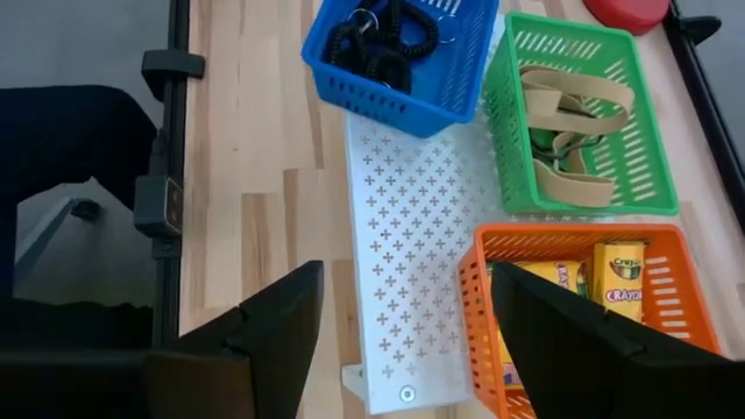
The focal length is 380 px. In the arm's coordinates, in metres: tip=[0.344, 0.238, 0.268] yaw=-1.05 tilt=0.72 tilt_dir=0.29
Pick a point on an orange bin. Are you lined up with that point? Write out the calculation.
Orange bin: pixel (508, 242)
Going straight down, the gripper lands at: (326, 323)
Error right in the picture ≈ 0.098 m
Error up in the picture ≈ 0.042 m
Picture right, in the arm's axes = (cos(yaw), sin(yaw)) = (cos(-1.05), sin(-1.05)) = (0.498, -0.867)
Picture up, in the arm's axes = (-sin(yaw), cos(yaw)) = (0.867, 0.498)
Move = error right × picture right + error up × picture up = 0.098 × (0.498, -0.867) + 0.042 × (0.867, 0.498) = (0.085, -0.064) m
New position = tip + move = (0.344, 0.238) + (0.085, -0.064) = (0.429, 0.174) m
Distance to move = √(0.085² + (-0.064)²) = 0.106 m
Lined up (within 0.02 m)? 0.106 ≥ 0.02, so no
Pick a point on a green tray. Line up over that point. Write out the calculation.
Green tray: pixel (573, 47)
Going straight down, the gripper lands at: (326, 323)
Error right in the picture ≈ 0.180 m
Error up in the picture ≈ 0.213 m
Picture right, in the arm's axes = (cos(yaw), sin(yaw)) = (cos(-1.05), sin(-1.05)) = (0.498, -0.867)
Picture up, in the arm's axes = (-sin(yaw), cos(yaw)) = (0.867, 0.498)
Move = error right × picture right + error up × picture up = 0.180 × (0.498, -0.867) + 0.213 × (0.867, 0.498) = (0.274, -0.050) m
New position = tip + move = (0.344, 0.238) + (0.274, -0.050) = (0.618, 0.188) m
Distance to move = √(0.274² + (-0.050)²) = 0.279 m
Lined up before the move (within 0.02 m)? 0.279 ≥ 0.02, so no
